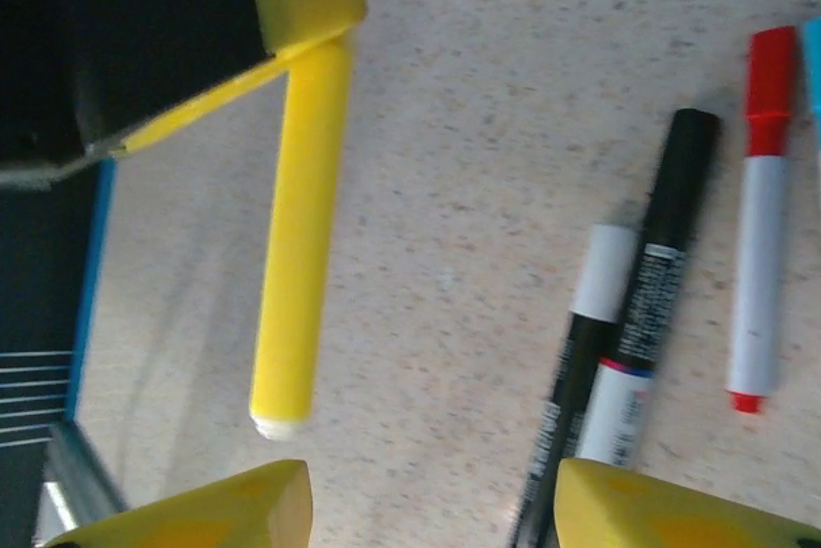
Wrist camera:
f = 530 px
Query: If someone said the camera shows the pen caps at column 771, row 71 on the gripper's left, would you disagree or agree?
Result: disagree
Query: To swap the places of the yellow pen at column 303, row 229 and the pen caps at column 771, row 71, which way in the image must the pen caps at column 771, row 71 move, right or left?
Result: left
